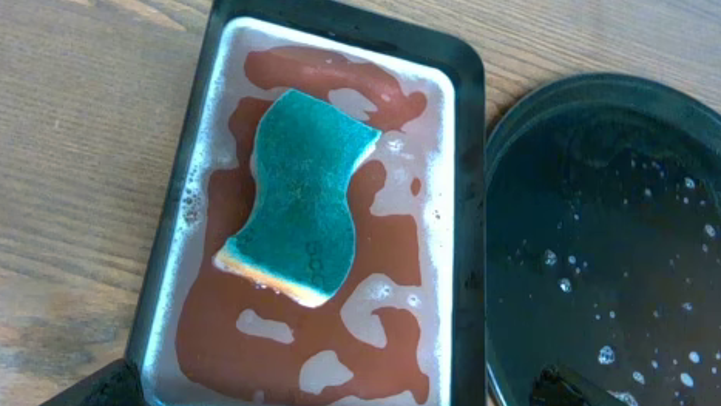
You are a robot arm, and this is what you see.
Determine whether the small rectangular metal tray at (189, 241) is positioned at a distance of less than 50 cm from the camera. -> yes
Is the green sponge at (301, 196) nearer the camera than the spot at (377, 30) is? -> yes
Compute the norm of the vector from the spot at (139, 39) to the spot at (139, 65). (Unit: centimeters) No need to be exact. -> Roughly 2 cm in a straight line.
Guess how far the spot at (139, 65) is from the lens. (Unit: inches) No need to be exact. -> I'd say 12 in.
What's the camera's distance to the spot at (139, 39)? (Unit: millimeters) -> Its depth is about 323 mm.
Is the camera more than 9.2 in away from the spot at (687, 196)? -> yes
